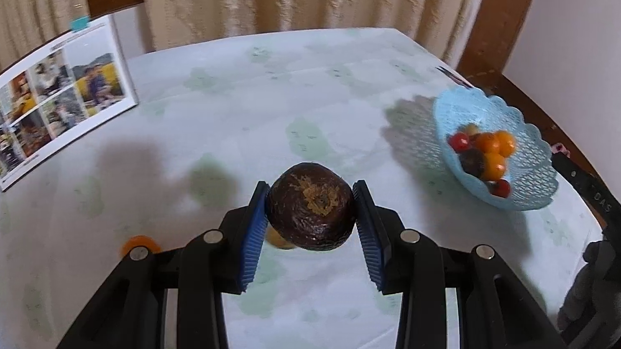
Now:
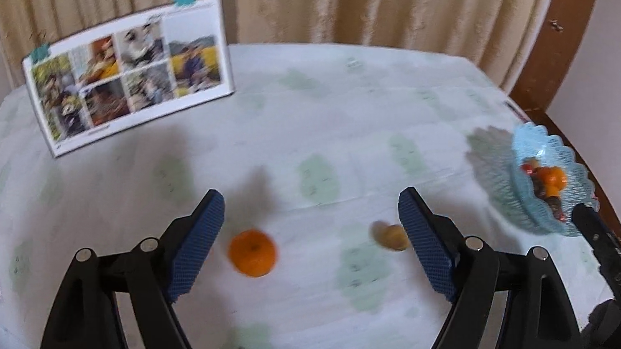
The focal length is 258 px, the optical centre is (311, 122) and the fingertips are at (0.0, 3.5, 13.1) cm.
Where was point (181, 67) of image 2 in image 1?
[86, 89]
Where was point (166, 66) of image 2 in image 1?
[73, 90]
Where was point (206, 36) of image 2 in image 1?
[103, 55]
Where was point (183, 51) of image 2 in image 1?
[86, 73]
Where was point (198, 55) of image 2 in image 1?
[99, 74]
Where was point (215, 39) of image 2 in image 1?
[112, 55]
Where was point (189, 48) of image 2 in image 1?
[90, 69]
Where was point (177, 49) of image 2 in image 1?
[80, 73]
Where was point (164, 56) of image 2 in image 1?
[70, 81]
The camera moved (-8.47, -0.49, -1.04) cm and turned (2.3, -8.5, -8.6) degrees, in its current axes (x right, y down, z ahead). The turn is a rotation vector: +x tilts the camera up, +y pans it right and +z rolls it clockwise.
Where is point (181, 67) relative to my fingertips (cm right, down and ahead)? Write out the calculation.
In image 1: (86, 89)
Lens distortion: too large to triangulate
Depth by eye ≈ 30.0 cm
Right of the camera ≈ -17.0 cm
Down from the camera ≈ -7.1 cm
Offset = (right, down, depth) − fingertips = (-17.0, -7.1, 30.0) − (0.0, 3.5, 13.1) = (-17.0, -10.6, 16.9) cm
Is that point where the fingertips would close? no
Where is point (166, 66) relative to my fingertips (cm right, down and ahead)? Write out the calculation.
In image 1: (73, 90)
Lens distortion: too large to triangulate
Depth by eye ≈ 28.7 cm
Right of the camera ≈ -18.7 cm
Down from the camera ≈ -7.2 cm
Offset = (right, down, depth) − fingertips = (-18.7, -7.2, 28.7) − (0.0, 3.5, 13.1) = (-18.7, -10.7, 15.6) cm
Is that point where the fingertips would close? no
